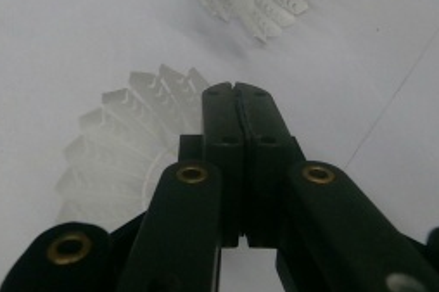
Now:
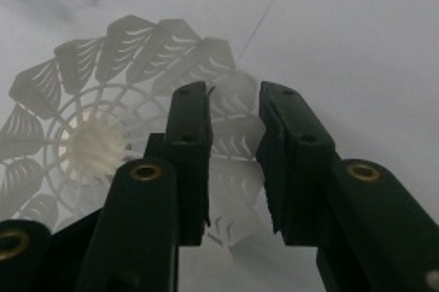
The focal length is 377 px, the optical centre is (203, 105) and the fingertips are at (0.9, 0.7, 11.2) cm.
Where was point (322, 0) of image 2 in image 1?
out of view
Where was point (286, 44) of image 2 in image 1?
[420, 109]
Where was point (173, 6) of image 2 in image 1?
[328, 60]
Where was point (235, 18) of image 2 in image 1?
[379, 79]
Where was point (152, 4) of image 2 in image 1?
[310, 55]
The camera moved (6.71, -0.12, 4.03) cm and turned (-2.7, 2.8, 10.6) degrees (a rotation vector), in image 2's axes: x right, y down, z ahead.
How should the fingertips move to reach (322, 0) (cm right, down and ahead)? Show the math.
Match in image 1: out of view, so can't triangulate
Depth ≈ 16.7 cm
Right of the camera = (x - centre x) × depth / focal length = (322 - 203) × 16.7 / 377 = 5.3 cm
Down from the camera = (y - centre y) × depth / focal length = (0 - 105) × 16.7 / 377 = -4.7 cm
From the fingertips = (right, down, depth) - fingertips = (5.3, -4.7, 16.7) - (0.9, 0.7, 11.2) = (4.4, -5.4, 5.5) cm
Between the fingers? no
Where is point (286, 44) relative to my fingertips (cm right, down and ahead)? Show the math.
Match in image 1: (420, 109)
Lens distortion: small
Corrected for the turn = (420, 109) rotated by (2.7, -2.8, -10.6) degrees = (392, 54)
Disparity in x = 392 - 286 = 106 px
Pixels from centre = 392 - 203 = 189 px
Depth = (focal length × move right - pixels from centre × move ahead) / disparity = (377 × 6.71 - 189 × 4.03) / 106 = (2529.67 - 761.67) / 106 = 1768 / 106 = 16.7 cm
Right of the camera = (x - centre x) × depth / focal length = (286 - 203) × 16.7 / 377 = 3.7 cm
Down from the camera = (y - centre y) × depth / focal length = (44 - 105) × 16.7 / 377 = -2.7 cm
From the fingertips = (right, down, depth) - fingertips = (3.7, -2.7, 16.7) - (0.9, 0.7, 11.2) = (2.8, -3.4, 5.5) cm
Between the fingers? no
